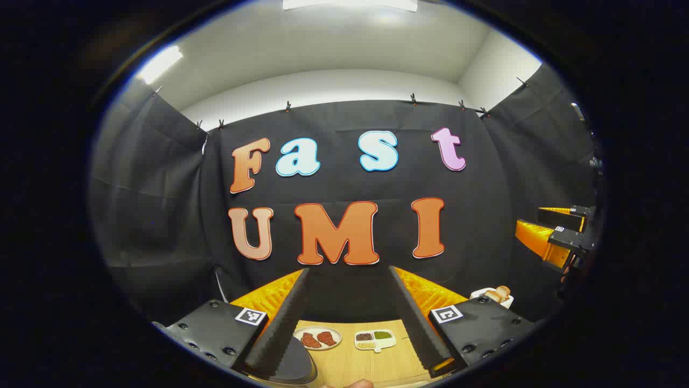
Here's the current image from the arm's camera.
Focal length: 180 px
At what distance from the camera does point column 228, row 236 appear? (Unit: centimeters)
86.9 centimetres
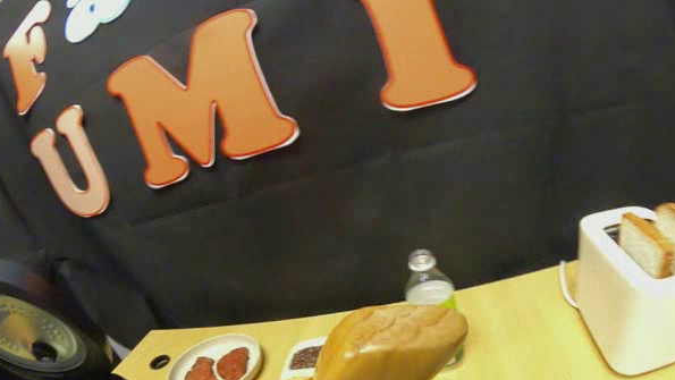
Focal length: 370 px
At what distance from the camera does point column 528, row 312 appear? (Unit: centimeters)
48.9 centimetres
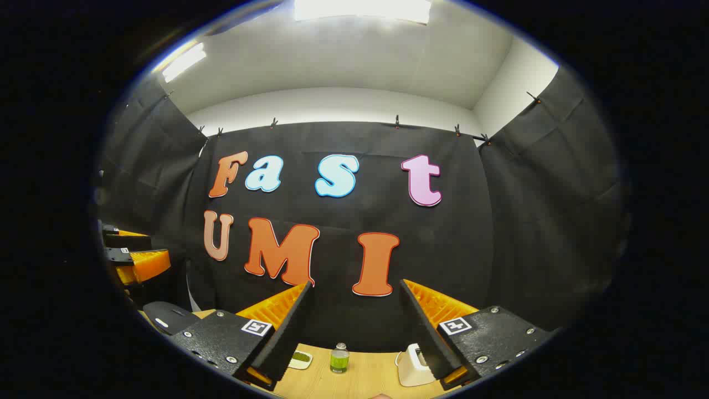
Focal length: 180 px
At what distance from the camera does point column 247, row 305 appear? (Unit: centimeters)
59.7 centimetres
